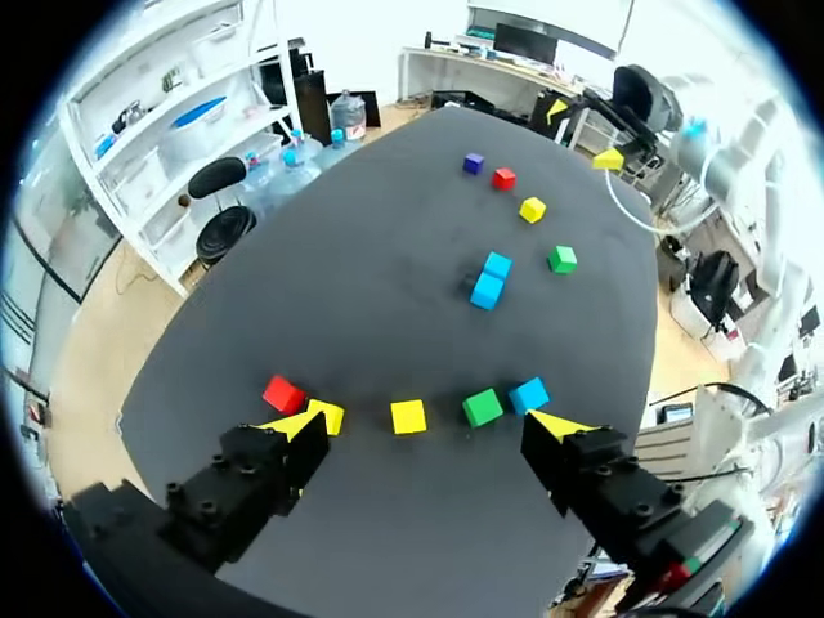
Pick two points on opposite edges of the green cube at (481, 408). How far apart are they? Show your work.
Physical span ≈ 3.5 cm
Edges: (466, 415), (498, 401)
Apparent span = √((498 − 466)² + (415 − 401)²) = 35 px
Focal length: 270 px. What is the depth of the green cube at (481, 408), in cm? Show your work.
Depth = focal length × physical span ÷ apparent span = 270 × 3.5 ÷ 35 = 27.0 cm
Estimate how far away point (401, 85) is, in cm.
204.0
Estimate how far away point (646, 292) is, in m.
0.381
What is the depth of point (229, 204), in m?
1.000
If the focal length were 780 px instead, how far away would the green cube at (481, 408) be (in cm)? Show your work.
Depth = focal length × physical span ÷ apparent span = 780 × 3.5 ÷ 35 = 78.0 cm
